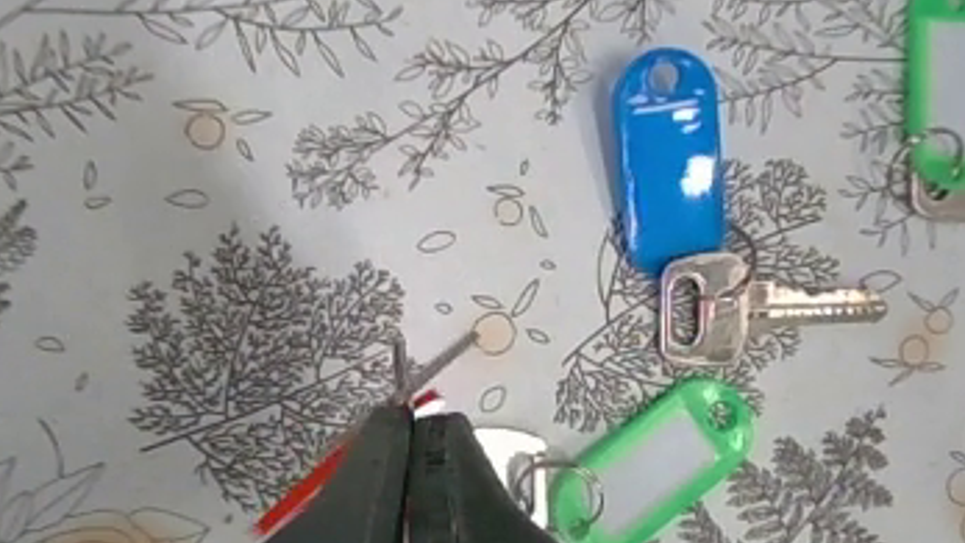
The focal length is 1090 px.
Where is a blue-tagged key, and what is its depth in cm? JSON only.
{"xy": [663, 101], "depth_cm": 22.1}
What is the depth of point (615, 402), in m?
0.231
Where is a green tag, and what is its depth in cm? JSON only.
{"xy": [955, 87], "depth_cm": 23.7}
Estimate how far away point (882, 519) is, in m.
0.240
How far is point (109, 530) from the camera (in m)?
0.218
